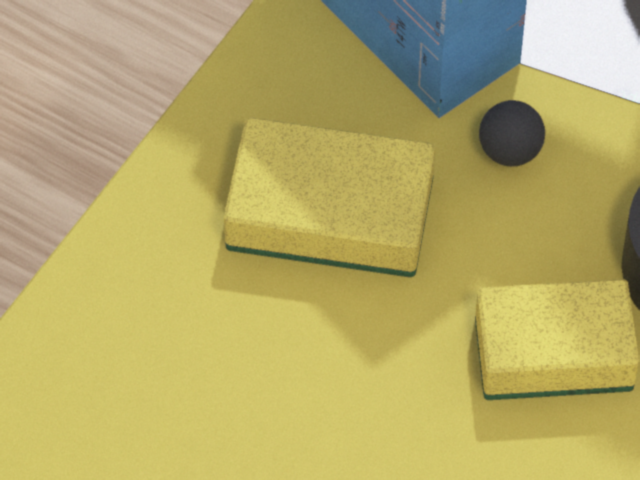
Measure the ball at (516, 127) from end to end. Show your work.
Actual span ~ 3.9 cm
Endpoints: (488, 156), (535, 110)
Apparent span = sqrt((535 - 488)**2 + (156 - 110)**2) = 66 px
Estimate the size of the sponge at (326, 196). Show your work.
Actual span ~ 11.6 cm
Endpoints: (231, 182), (426, 211)
Apparent span = sqrt((426 - 231)**2 + (211 - 182)**2) = 197 px
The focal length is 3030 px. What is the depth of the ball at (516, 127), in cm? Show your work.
Depth = focal length * actual span / apparent span = 3030 * 3.9 / 66 = 179.0 cm
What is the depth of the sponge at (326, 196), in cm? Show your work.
Depth = focal length * actual span / apparent span = 3030 * 11.6 / 197 = 178.4 cm
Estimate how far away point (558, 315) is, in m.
1.73
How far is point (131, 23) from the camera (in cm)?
270.5
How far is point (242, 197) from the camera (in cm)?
177.1
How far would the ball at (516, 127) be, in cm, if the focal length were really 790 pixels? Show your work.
Depth = focal length * actual span / apparent span = 790 * 3.9 / 66 = 46.7 cm
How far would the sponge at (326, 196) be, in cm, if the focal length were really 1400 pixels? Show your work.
Depth = focal length * actual span / apparent span = 1400 * 11.6 / 197 = 82.4 cm
